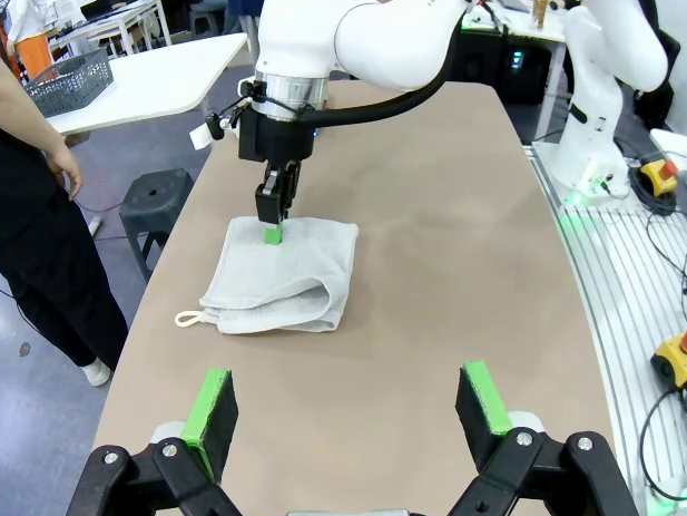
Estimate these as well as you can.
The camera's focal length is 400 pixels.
* **point (462, 120) or point (50, 443) farther away:** Point (50, 443)
* **farthest of point (27, 62) and point (663, 64):** Point (27, 62)
* **closer to viewer point (509, 244) vs point (23, 75):** Point (509, 244)
